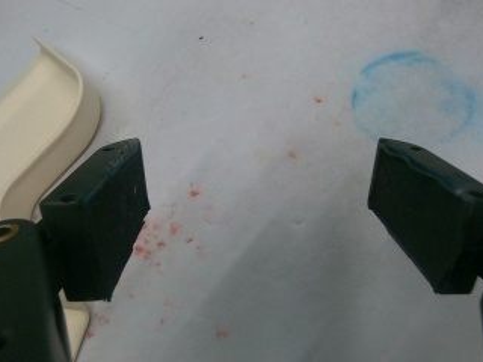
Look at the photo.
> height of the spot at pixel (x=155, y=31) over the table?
About 0.0 cm
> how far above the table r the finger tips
About 3.0 cm
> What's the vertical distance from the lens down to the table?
About 12.2 cm
